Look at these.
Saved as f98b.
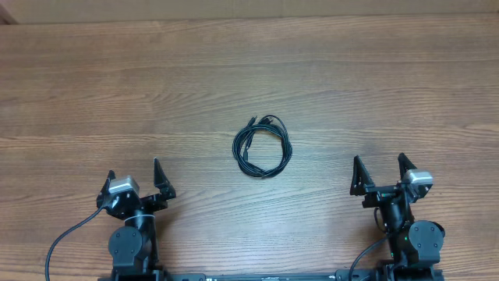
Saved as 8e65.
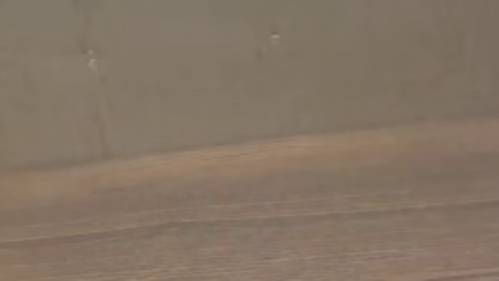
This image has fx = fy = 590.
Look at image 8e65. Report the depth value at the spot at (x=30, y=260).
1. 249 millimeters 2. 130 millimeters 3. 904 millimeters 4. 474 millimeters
4
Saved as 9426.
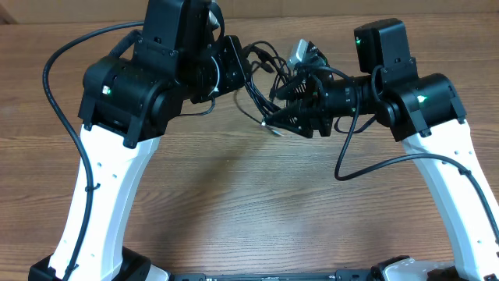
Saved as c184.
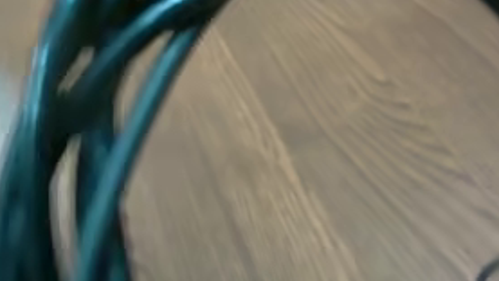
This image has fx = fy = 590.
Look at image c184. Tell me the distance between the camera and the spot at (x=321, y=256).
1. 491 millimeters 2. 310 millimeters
1
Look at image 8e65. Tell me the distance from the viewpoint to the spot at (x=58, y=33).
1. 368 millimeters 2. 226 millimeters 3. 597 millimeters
3
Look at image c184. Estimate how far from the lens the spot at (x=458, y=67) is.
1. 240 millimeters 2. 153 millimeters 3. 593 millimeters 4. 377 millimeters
3
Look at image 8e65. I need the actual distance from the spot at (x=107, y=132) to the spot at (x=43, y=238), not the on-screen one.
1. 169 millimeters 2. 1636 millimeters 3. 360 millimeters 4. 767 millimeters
1
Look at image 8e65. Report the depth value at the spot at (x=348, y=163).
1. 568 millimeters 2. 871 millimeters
1
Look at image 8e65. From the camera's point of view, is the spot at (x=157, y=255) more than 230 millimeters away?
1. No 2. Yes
2
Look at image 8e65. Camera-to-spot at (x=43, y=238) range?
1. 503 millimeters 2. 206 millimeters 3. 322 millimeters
1
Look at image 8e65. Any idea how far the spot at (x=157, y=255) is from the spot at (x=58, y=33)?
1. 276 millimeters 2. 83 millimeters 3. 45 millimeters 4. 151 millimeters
1
